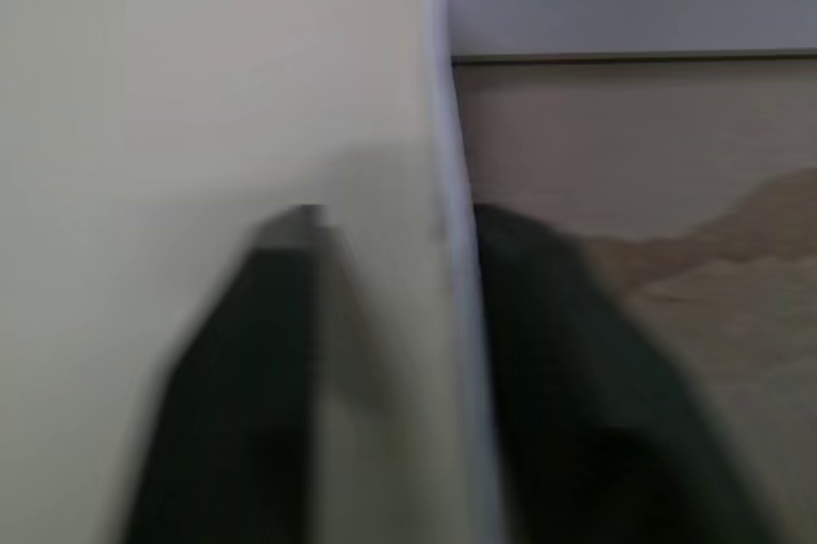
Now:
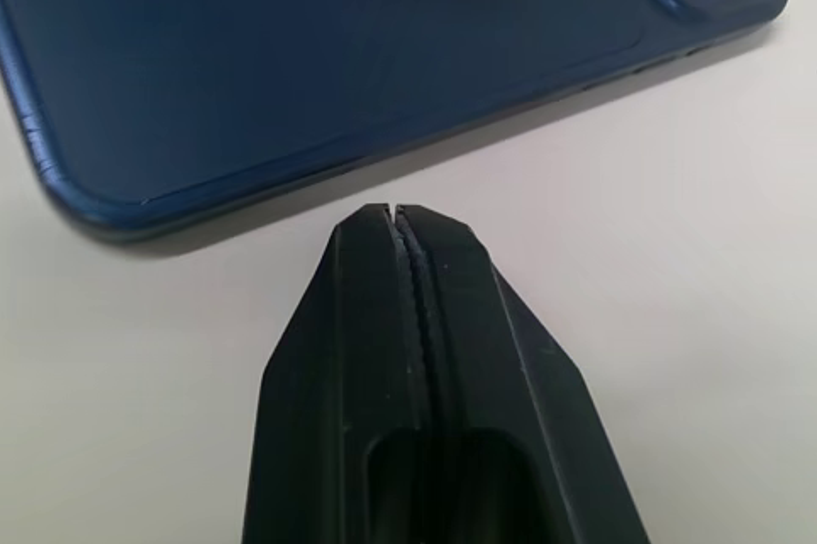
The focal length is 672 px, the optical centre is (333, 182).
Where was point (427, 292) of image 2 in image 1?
on the gripper
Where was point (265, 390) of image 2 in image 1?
on the gripper
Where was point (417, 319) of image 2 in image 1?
on the gripper
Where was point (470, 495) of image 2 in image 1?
on the gripper
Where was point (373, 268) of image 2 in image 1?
on the gripper
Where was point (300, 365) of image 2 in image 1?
on the gripper
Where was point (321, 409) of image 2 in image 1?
on the gripper
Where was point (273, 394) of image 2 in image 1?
on the gripper
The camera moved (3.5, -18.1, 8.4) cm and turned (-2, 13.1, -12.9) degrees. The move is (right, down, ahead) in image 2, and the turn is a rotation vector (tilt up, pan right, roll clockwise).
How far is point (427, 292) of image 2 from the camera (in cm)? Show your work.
Same point in image 1: it moves with the camera, so can't triangulate
Depth by eye ≈ 7.0 cm
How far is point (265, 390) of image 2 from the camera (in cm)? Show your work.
Same point in image 1: it moves with the camera, so can't triangulate
Depth by eye ≈ 6.5 cm
